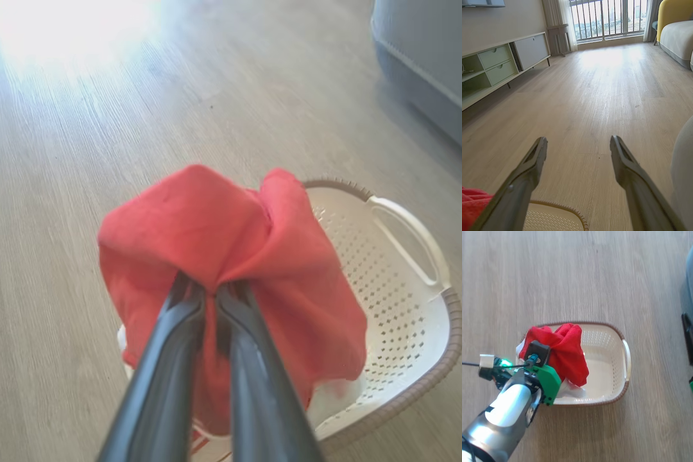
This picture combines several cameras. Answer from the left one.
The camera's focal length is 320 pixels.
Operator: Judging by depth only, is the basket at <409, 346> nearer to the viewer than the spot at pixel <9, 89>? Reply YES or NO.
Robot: YES
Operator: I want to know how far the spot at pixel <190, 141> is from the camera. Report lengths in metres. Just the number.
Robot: 0.623
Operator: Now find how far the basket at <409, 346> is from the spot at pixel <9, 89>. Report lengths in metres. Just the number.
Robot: 0.999
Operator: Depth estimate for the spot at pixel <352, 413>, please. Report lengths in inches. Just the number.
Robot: 11.0
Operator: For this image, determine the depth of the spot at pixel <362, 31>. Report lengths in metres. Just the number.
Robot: 0.713
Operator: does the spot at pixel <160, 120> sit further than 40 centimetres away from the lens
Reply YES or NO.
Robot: YES
